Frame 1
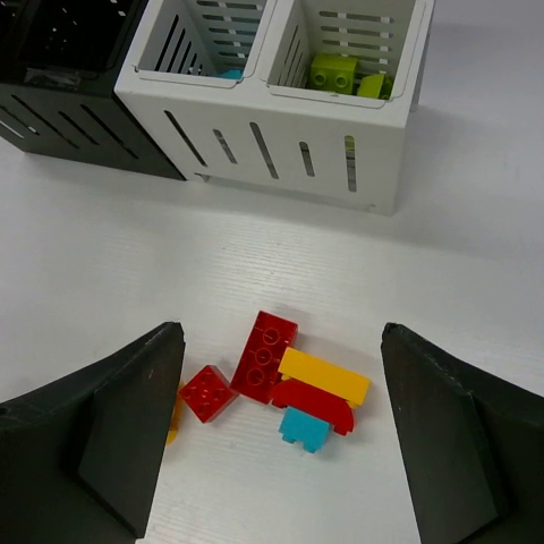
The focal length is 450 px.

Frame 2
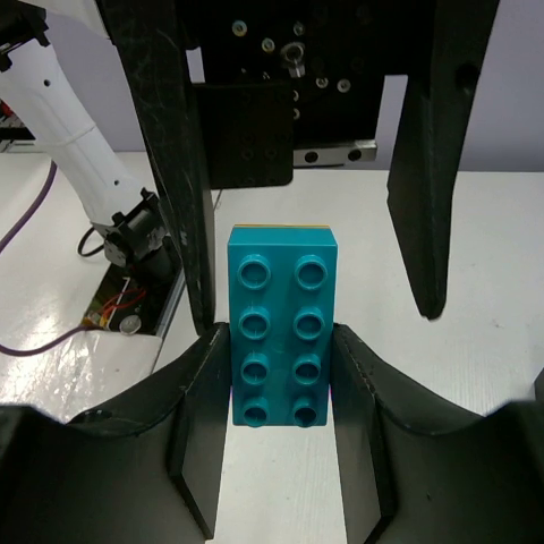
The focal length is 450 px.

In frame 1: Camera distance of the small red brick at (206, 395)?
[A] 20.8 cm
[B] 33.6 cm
[B]
